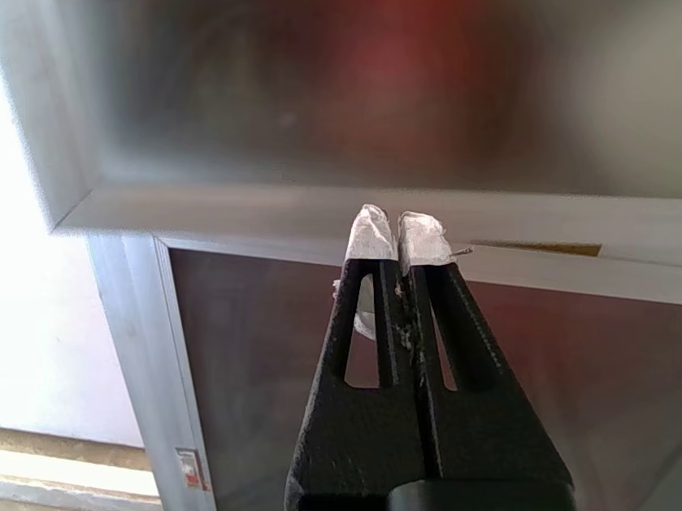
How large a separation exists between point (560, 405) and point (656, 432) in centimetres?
10.1

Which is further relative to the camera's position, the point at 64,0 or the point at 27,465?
the point at 27,465

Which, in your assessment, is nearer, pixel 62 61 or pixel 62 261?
pixel 62 61

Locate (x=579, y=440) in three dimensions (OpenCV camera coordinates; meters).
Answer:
(0.233, 0.181, 0.509)

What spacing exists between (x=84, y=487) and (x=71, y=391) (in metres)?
0.272

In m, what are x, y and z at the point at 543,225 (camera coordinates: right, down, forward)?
(0.138, -0.021, 0.355)

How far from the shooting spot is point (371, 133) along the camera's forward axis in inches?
12.45

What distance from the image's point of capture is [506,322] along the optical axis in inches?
15.86

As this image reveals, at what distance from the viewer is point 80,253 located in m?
0.719

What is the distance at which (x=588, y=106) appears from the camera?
12.50 inches

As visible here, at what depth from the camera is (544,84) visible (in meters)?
0.310

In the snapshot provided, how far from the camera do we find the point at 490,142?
12.59 inches

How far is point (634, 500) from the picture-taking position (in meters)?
0.562

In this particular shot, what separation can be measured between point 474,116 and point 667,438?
15.37 inches

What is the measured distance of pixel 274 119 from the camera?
1.028 feet

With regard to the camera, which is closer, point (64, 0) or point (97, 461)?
point (64, 0)

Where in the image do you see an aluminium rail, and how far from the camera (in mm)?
(641, 230), 354 mm

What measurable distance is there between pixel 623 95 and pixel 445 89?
0.113 m
